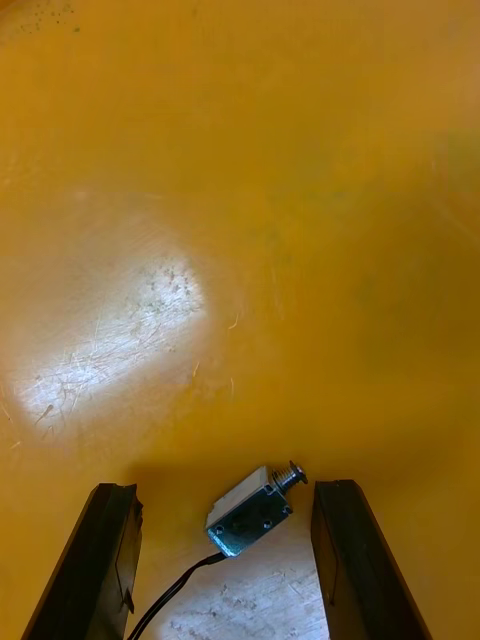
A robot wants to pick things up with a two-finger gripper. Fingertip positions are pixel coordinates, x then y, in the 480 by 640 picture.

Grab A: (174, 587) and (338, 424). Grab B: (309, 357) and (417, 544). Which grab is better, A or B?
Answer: A

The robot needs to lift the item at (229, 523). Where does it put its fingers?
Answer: [[210, 455], [290, 556]]

